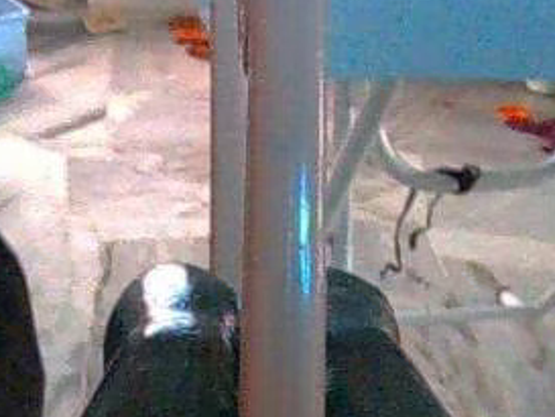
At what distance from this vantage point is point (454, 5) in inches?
14.54

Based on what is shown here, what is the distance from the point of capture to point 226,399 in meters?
0.065

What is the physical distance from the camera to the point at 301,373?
63mm

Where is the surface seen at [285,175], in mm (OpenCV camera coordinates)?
(1, -3, 66)

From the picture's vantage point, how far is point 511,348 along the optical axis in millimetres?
1298

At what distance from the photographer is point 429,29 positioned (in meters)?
0.373

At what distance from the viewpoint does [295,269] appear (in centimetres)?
6.5

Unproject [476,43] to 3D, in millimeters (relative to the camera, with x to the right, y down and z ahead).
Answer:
(88, -73, 382)

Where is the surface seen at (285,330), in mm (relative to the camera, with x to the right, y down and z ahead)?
(1, 9, 64)

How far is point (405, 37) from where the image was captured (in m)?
0.372

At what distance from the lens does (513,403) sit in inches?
46.86

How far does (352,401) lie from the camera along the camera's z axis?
6.6 cm
